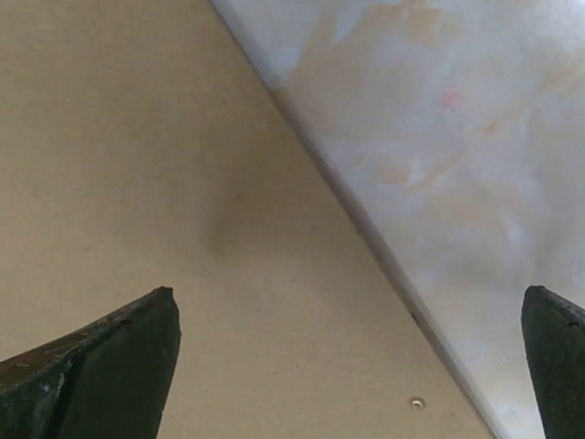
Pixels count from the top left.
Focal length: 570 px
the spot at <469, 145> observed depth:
13.8 cm
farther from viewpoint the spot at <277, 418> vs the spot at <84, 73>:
the spot at <277, 418>
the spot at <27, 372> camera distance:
9.4 cm
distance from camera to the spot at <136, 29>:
15.1 cm
